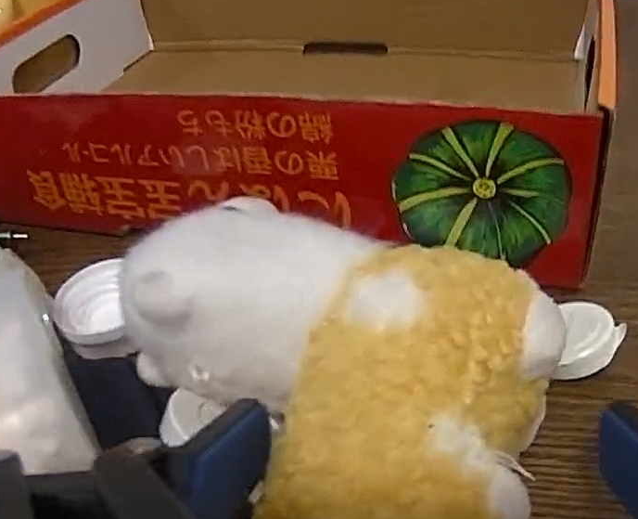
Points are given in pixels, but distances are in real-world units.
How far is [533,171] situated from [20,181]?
0.22 metres

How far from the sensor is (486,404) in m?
0.14

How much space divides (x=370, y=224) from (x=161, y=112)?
8.6 cm

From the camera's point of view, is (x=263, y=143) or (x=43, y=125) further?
(x=43, y=125)

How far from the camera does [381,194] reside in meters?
0.23

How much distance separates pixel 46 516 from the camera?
0.08 meters

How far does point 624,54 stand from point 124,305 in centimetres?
37.0

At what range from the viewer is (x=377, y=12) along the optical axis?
421 millimetres

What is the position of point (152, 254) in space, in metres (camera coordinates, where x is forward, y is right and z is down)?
(0.174, -0.043, -0.001)

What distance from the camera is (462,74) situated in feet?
1.29

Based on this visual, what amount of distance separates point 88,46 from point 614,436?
1.368 ft

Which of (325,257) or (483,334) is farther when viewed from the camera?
(325,257)

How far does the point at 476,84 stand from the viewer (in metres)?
0.38

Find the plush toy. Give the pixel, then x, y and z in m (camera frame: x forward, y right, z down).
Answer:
[397,396], at (0.136, 0.015, 0.027)

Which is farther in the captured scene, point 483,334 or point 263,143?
point 263,143

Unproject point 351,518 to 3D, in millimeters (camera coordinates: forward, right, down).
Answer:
(119, 5, 47)

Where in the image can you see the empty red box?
(267, 174)

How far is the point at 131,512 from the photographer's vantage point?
0.252 feet

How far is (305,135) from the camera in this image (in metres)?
0.23
